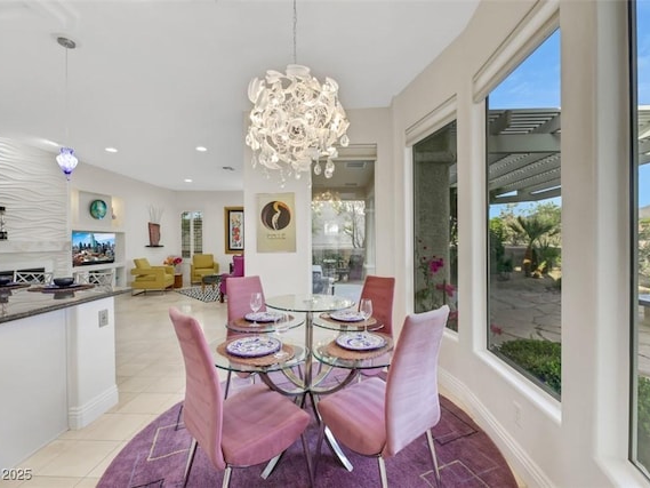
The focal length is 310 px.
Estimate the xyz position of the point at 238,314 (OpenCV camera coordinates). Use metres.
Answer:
(-0.77, 0.64, 2.78)

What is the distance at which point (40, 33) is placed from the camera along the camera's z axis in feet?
8.37

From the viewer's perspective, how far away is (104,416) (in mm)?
2482

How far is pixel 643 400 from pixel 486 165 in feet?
5.68

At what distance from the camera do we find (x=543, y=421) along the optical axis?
162 cm

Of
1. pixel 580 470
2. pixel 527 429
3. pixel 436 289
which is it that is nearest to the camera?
pixel 580 470

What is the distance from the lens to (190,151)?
5880 millimetres

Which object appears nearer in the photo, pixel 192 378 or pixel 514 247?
pixel 192 378

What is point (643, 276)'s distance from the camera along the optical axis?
1232mm

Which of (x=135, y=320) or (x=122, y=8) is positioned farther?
(x=135, y=320)

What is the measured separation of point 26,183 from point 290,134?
587 centimetres

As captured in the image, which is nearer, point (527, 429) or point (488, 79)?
point (527, 429)

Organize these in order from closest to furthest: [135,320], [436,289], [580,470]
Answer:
[580,470], [436,289], [135,320]

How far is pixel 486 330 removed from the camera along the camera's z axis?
241 cm

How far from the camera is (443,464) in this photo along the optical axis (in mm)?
1858

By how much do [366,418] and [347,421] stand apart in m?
0.09

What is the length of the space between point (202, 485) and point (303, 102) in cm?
250

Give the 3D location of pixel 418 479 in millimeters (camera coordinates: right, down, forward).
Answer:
(538, 1347, 1748)

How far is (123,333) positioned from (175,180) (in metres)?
4.93

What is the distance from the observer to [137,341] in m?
4.42

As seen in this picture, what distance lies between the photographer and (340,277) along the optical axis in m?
4.42

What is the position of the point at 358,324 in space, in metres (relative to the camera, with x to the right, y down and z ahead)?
(0.26, 0.61, 2.35)

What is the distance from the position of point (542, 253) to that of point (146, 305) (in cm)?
739
